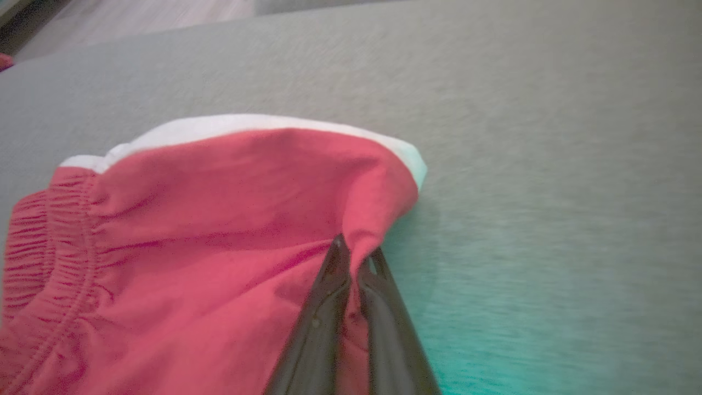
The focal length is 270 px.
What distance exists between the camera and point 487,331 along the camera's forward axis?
97 mm

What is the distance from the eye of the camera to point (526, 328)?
0.312 feet

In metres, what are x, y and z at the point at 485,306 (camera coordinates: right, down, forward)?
(0.050, 0.033, 0.100)

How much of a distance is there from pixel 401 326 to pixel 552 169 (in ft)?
0.355

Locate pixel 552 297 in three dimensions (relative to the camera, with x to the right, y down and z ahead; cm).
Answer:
(7.4, 2.9, 9.8)

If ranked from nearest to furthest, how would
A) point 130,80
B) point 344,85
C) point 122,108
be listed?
point 344,85 → point 122,108 → point 130,80

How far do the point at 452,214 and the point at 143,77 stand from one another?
263 millimetres

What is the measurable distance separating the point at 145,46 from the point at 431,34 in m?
0.270

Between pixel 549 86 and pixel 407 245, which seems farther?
pixel 549 86

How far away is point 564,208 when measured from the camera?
111 mm

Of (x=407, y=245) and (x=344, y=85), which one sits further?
(x=344, y=85)

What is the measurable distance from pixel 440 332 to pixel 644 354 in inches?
2.73

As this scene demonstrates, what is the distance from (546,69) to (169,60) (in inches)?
11.03

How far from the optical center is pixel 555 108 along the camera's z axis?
0.135m

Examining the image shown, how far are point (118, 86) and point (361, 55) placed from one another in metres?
0.203

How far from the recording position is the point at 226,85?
185 millimetres

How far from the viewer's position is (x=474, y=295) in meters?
0.102

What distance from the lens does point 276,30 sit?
0.726 feet

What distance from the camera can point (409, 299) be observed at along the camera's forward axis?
0.344ft

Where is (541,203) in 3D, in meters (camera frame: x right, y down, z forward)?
(0.081, -0.007, 0.113)

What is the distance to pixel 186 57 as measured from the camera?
0.721 feet

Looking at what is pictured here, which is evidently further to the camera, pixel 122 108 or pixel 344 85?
pixel 122 108

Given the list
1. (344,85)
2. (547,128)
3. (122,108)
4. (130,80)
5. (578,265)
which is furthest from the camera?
(130,80)
